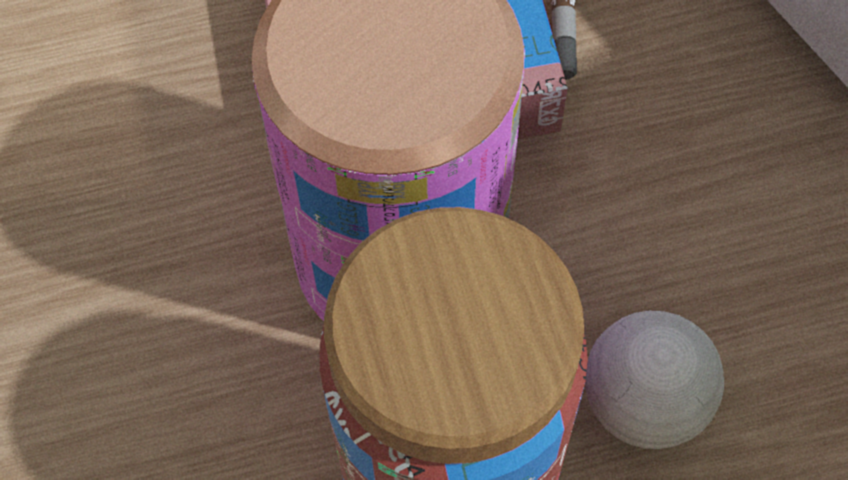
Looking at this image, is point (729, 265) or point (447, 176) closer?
point (447, 176)

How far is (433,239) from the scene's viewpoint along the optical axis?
12.12 inches

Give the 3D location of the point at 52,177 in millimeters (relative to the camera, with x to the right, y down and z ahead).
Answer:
(-122, -21, 459)

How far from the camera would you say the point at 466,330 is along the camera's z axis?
29.9cm

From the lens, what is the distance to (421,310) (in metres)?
0.301

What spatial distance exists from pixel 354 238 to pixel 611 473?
115 mm

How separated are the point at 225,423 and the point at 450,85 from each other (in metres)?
0.146

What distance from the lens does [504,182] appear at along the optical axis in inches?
14.43

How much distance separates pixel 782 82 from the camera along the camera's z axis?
18.59 inches

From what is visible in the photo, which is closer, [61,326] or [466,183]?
[466,183]

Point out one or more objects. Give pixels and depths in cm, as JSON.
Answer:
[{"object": "jar", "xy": [452, 352], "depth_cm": 29.6}, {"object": "ball", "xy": [654, 379], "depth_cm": 38.6}]

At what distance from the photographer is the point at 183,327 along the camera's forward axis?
436 mm

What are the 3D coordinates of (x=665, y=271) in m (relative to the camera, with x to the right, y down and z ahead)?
(0.076, 0.010, 0.442)

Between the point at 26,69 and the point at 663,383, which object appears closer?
the point at 663,383

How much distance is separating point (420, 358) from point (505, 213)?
103mm

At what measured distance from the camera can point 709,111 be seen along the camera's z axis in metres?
0.468

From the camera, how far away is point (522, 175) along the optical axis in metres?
0.458

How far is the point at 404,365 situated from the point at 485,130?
64 millimetres
